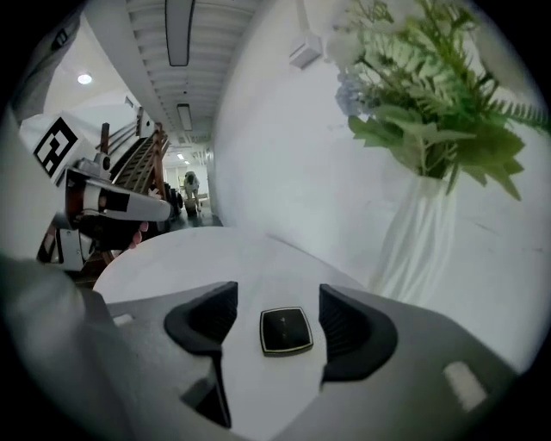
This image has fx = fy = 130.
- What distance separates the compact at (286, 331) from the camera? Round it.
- Close to 0.14 metres.
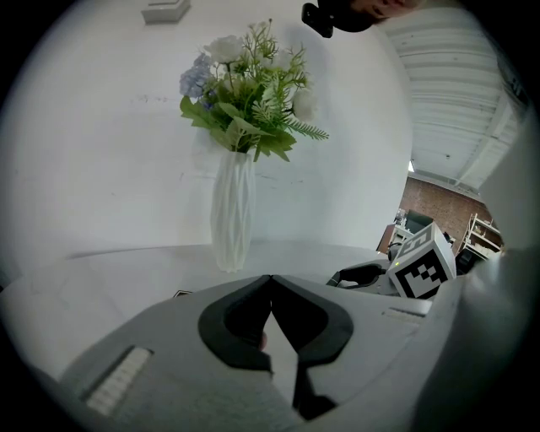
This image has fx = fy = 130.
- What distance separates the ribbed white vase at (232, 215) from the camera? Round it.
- Close to 0.18 metres.
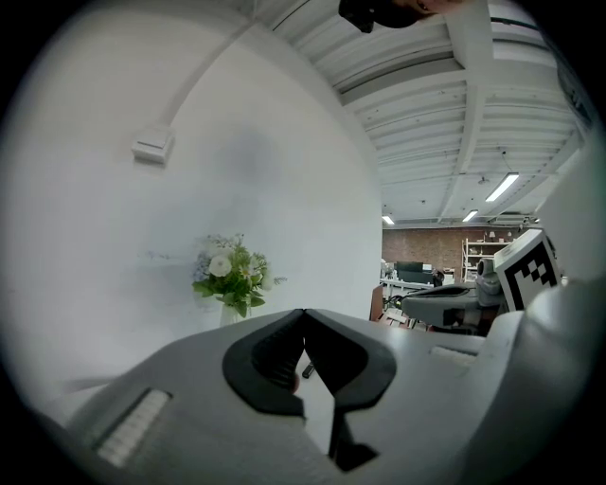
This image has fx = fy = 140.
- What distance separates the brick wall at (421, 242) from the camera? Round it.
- Close to 5.20 metres.
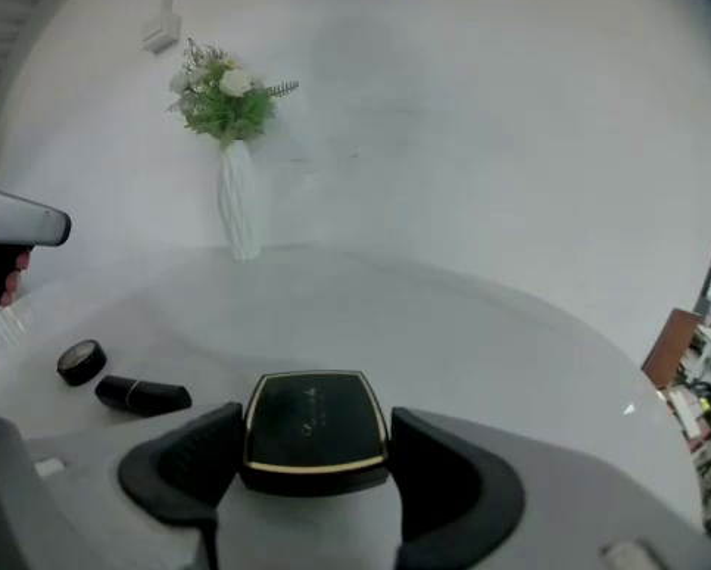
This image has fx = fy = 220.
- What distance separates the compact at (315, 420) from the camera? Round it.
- Close to 0.10 metres.
